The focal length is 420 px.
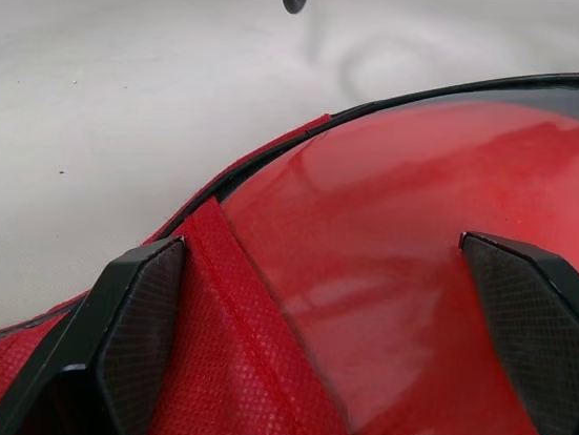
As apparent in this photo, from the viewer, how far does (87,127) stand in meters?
0.175

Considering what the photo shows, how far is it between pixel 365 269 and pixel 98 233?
9.3cm

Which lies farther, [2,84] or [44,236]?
[2,84]

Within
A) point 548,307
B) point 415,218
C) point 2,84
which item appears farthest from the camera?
point 2,84

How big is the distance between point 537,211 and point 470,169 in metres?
0.021

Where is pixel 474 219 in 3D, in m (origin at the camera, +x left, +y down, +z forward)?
(-0.049, 0.000, 0.110)

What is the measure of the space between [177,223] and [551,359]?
0.088 meters

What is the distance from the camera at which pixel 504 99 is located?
13.9cm

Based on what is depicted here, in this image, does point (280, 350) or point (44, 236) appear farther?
point (44, 236)

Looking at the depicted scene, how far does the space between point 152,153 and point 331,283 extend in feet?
0.340

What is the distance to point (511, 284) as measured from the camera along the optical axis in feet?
0.264

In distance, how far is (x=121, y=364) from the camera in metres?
0.065

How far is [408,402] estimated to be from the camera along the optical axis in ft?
0.267

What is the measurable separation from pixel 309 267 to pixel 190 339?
0.031 meters

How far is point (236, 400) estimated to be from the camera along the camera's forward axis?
78mm

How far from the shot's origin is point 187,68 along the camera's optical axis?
0.670 feet

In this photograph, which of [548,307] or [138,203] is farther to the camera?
[138,203]

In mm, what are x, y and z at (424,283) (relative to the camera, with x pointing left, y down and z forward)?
(-32, 16, 99)

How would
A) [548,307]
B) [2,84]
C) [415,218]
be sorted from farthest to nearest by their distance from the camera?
[2,84], [415,218], [548,307]

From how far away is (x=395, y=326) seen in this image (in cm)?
9.2

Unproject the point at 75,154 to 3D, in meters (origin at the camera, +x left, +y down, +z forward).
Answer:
(0.086, -0.025, 0.164)

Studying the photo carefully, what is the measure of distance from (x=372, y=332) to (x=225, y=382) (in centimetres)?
3.3

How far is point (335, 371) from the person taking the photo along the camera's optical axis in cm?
8.4
